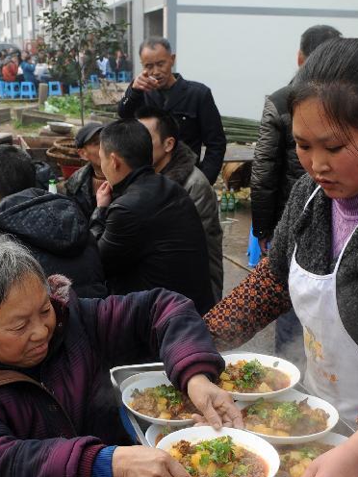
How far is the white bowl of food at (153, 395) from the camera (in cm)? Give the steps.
Opposite edges: (121, 399), (188, 399)
True size ≈ 21.2 cm
Size in pixels = 188 − 121 = 67 px
Focal length ≈ 600 px
Distance from the camera = focal length × true size ÷ size in pixels = 600 × 21.2 ÷ 67 = 189.9 cm
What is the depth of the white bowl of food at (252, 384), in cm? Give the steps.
Opposite edges: (220, 375), (300, 380)
True size ≈ 27.0 cm
Size in pixels = √((300 − 220)² + (380 − 375)²) = 80 px
Distance from the camera = focal length × true size ÷ size in pixels = 600 × 27.0 ÷ 80 = 202.5 cm
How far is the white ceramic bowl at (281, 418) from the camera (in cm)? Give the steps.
Opposite edges: (245, 428), (335, 408)
True size ≈ 28.3 cm
Size in pixels = √((335 − 245)² + (428 − 408)²) = 92 px
Distance from the camera = focal length × true size ÷ size in pixels = 600 × 28.3 ÷ 92 = 184.6 cm
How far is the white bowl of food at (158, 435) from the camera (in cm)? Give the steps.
Opposite edges: (145, 432), (173, 431)
True size ≈ 8.5 cm
Size in pixels = √((173 − 145)² + (432 − 431)²) = 28 px
Distance from the camera = focal length × true size ÷ size in pixels = 600 × 8.5 ÷ 28 = 182.1 cm
